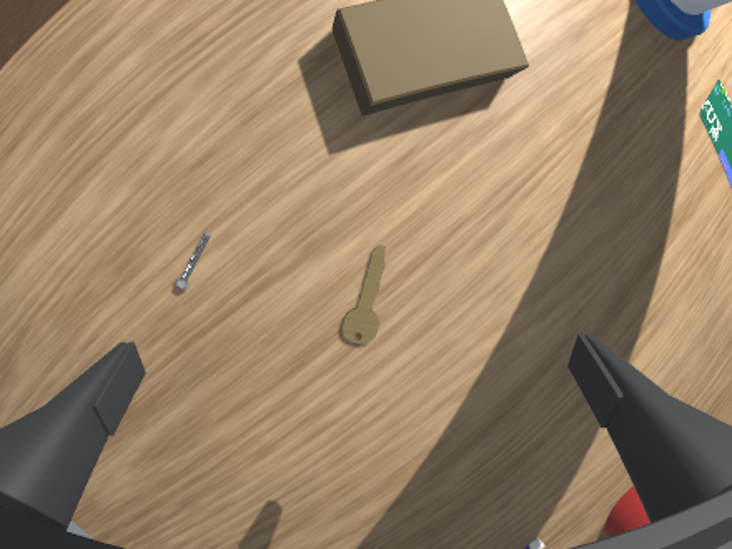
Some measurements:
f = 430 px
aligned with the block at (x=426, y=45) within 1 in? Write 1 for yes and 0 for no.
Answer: 0
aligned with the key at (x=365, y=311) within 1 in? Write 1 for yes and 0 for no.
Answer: 0
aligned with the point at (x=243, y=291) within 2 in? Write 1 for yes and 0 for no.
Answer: 0
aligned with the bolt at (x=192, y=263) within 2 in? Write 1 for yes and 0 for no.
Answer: 0
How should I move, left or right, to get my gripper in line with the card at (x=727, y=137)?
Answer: Right
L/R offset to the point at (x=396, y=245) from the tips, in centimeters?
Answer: 2.2 cm to the right
